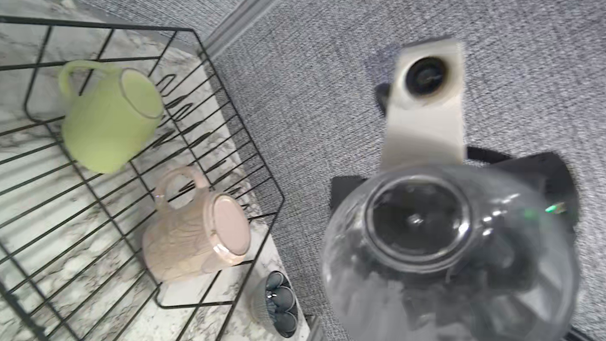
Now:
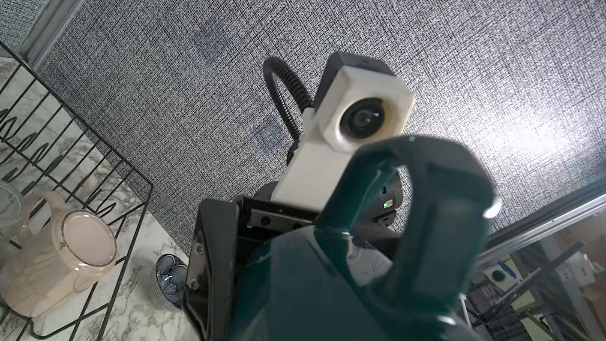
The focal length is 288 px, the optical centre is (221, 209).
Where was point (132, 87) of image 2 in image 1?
[285, 99]
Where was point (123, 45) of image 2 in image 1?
[288, 58]
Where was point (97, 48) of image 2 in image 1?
[263, 57]
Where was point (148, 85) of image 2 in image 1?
[301, 100]
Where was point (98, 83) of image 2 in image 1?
[254, 89]
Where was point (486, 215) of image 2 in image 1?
moved
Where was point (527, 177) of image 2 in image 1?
out of view
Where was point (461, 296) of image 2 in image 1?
moved
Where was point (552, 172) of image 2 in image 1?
out of view
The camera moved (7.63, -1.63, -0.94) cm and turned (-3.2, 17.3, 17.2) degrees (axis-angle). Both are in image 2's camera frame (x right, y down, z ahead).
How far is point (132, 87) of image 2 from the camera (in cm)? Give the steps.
In image 1: (285, 99)
Lens distortion: small, but non-square pixels can throw off triangulation
Depth by eye ≈ 70.5 cm
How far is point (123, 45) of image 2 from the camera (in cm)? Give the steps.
In image 1: (288, 58)
Lens distortion: small, but non-square pixels can throw off triangulation
Depth by eye ≈ 67.6 cm
